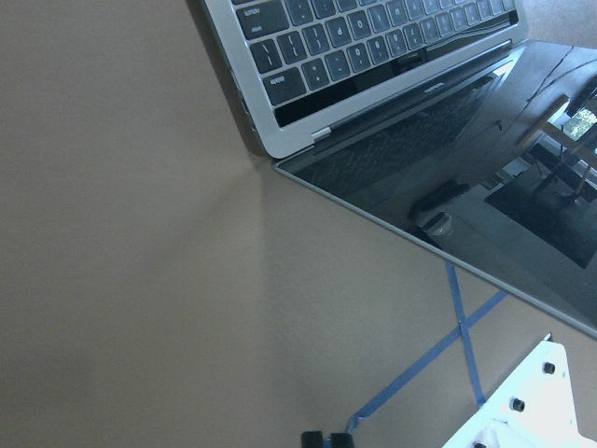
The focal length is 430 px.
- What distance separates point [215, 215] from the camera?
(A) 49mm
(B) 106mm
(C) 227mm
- (C) 227mm
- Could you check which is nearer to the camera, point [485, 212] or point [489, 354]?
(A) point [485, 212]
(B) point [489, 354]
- (A) point [485, 212]
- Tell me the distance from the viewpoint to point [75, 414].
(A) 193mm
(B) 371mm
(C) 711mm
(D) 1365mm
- (A) 193mm
